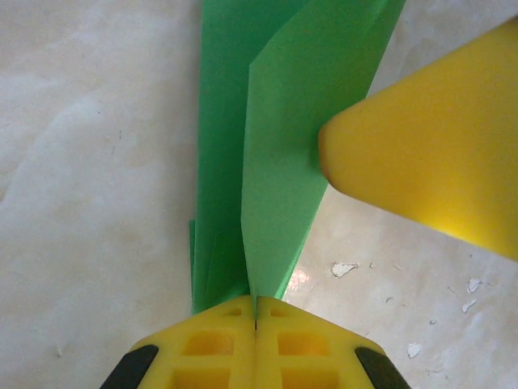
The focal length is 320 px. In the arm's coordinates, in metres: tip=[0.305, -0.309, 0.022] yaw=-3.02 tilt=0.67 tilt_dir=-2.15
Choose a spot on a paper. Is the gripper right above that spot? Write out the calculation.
Paper: pixel (275, 162)
Spot straight below the gripper: (244, 306)
Error right in the picture ≈ 0.001 m
Error up in the picture ≈ 0.044 m
Picture right, in the arm's axes = (cos(yaw), sin(yaw)) = (cos(-3.02), sin(-3.02)) = (-0.993, -0.121)
Picture up, in the arm's axes = (-sin(yaw), cos(yaw)) = (0.121, -0.993)
Move = error right * picture right + error up * picture up = 0.001 * (-0.993, -0.121) + 0.044 * (0.121, -0.993) = (0.004, -0.044) m
Goal = tip + move = (0.305, -0.309) + (0.004, -0.044) = (0.309, -0.353) m
Distance to move = sqrt(0.004^2 + (-0.044)^2) = 0.044 m
Lined up (within 0.02 m)? 0.044 >= 0.02, so no
